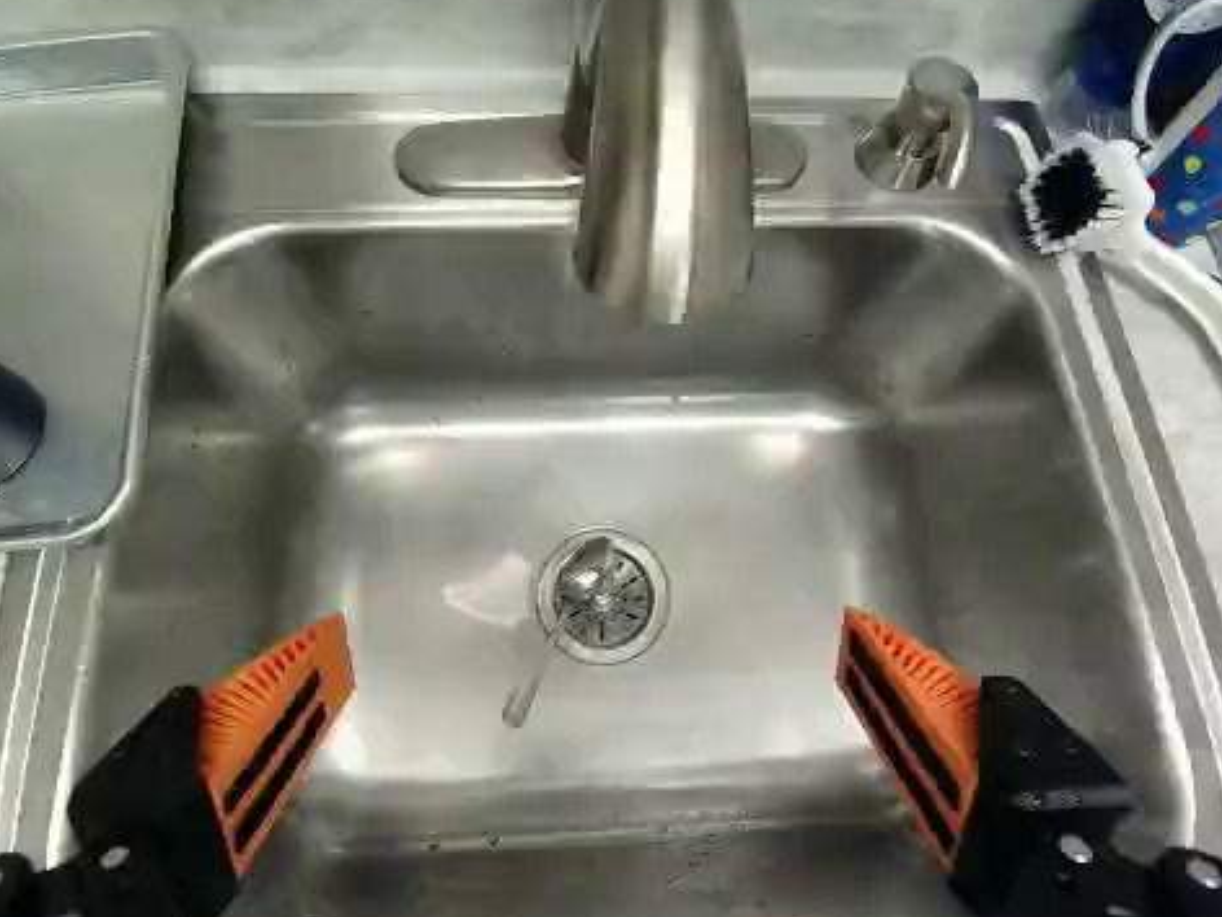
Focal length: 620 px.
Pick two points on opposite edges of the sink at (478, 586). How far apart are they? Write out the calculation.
Real span ≈ 62.4 cm
Edge pixels: (9, 586), (1205, 586)
Span in the image = 1205 − 9 = 1196 px
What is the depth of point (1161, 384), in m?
0.368
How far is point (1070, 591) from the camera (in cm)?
36.4
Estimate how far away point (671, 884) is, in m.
0.364
